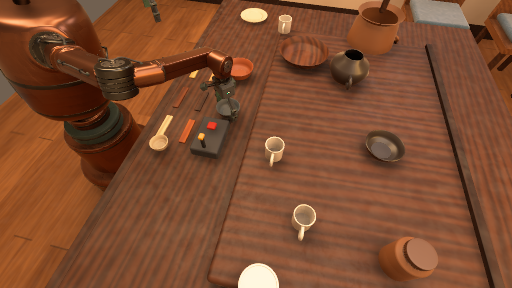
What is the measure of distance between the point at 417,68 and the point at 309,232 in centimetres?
108.2

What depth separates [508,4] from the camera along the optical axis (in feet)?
6.781

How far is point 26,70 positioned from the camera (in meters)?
0.923

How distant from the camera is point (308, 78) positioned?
4.055 ft

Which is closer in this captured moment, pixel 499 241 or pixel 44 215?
pixel 499 241

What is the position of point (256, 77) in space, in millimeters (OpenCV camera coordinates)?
(3, -355, 1303)

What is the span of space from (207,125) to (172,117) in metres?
0.216

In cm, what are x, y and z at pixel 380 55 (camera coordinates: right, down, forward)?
(68.9, -49.0, 135.0)

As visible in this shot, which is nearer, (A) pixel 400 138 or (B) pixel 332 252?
(B) pixel 332 252

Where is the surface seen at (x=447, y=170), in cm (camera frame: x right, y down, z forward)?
(74.3, 10.3, 94.6)

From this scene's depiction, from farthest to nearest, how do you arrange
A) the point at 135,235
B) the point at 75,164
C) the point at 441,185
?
the point at 75,164 > the point at 441,185 > the point at 135,235

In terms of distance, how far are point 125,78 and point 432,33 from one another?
71.14 inches

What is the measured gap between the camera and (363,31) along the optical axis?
1.301 metres

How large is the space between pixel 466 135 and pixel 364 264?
2.674 ft

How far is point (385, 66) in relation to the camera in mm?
1297

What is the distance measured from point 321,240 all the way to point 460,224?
1.591 ft

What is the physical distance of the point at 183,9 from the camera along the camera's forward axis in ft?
10.216

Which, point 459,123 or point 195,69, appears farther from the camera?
point 459,123

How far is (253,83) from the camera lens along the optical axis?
1.276 m

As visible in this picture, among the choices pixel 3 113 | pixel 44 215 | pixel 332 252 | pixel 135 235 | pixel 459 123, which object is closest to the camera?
pixel 332 252

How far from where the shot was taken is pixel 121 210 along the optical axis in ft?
2.914

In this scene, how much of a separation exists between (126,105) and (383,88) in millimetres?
2031

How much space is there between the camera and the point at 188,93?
1229 millimetres
